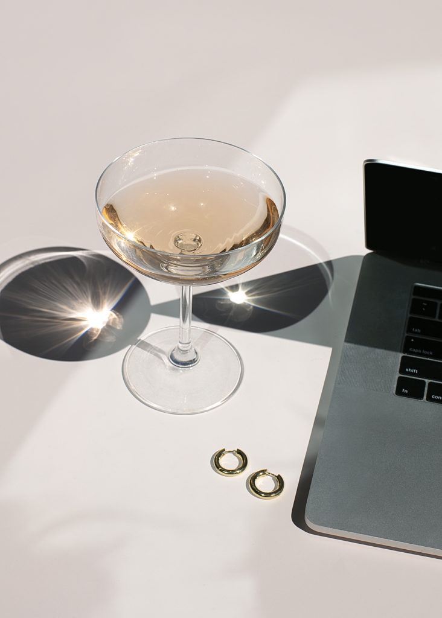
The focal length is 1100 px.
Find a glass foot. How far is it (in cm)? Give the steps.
Pixel: (183, 381)
Opposite edges: (124, 372), (242, 372)
Apparent size = 242 - 124 = 118 px
Actual size ≈ 7.0 cm
Depth = focal length * actual size / apparent size = 1100 * 7.0 / 118 = 65.3 cm
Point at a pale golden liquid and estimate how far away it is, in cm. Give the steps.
Pixel: (188, 222)
Opposite edges: (101, 230), (278, 213)
Apparent size = sqrt((278 - 101)^2 + (230 - 213)^2) = 178 px
Actual size ≈ 10.2 cm
Depth = focal length * actual size / apparent size = 1100 * 10.2 / 178 = 63.0 cm
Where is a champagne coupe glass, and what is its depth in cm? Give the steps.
Pixel: (186, 251)
Opposite edges: (180, 412), (193, 137)
Apparent size = sqrt((193 - 180)^2 + (412 - 137)^2) = 275 px
Actual size ≈ 16.0 cm
Depth = focal length * actual size / apparent size = 1100 * 16.0 / 275 = 64.0 cm
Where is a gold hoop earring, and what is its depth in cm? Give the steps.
Pixel: (265, 493)
Opposite edges: (249, 482), (283, 487)
Apparent size = sqrt((283 - 249)^2 + (487 - 482)^2) = 34 px
Actual size ≈ 1.9 cm
Depth = focal length * actual size / apparent size = 1100 * 1.9 / 34 = 61.5 cm
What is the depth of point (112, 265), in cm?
71.4
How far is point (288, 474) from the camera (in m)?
0.599
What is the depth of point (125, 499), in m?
0.583
